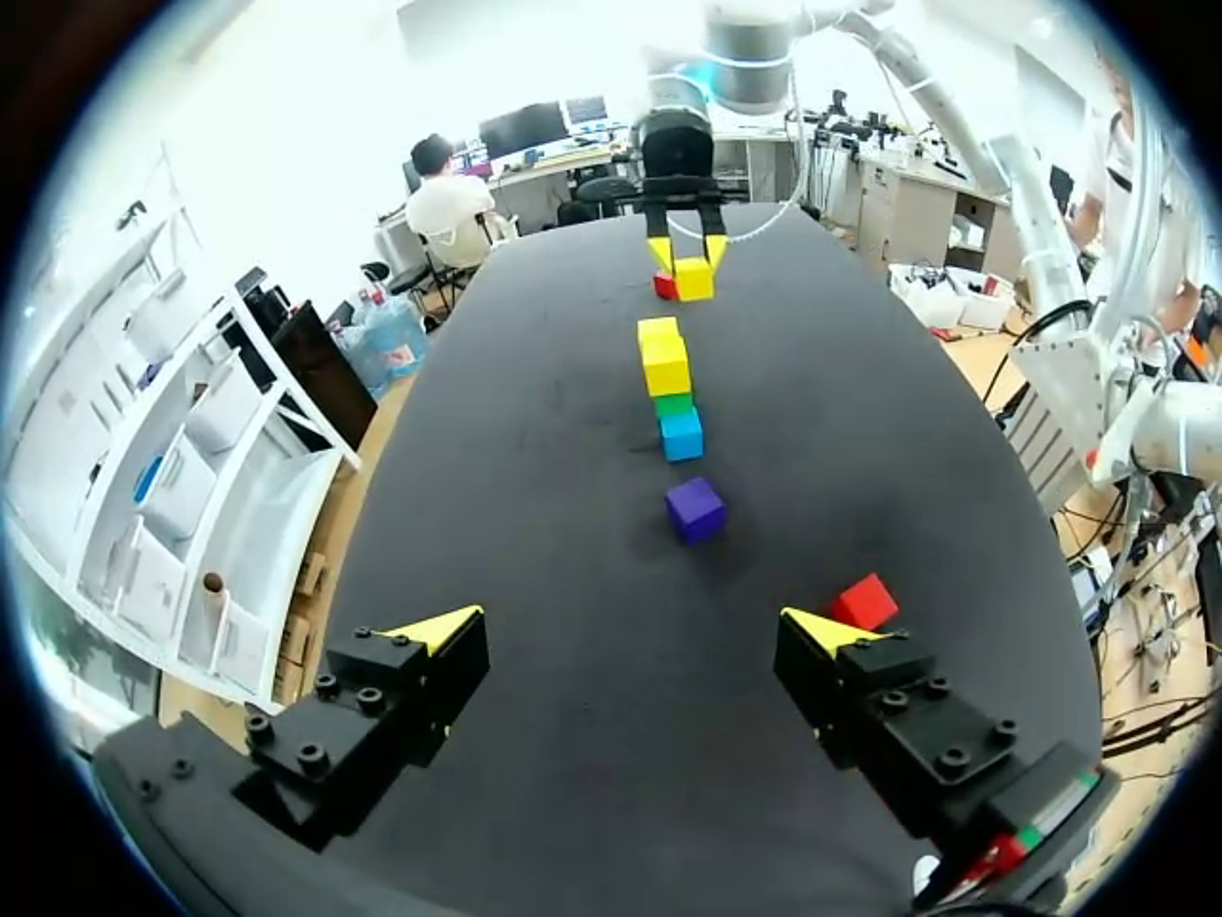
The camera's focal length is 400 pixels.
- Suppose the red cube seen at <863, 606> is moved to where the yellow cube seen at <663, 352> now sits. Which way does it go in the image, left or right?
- Left.
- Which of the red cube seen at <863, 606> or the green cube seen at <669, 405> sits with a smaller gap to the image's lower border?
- The red cube.
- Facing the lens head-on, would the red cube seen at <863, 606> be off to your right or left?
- Left.
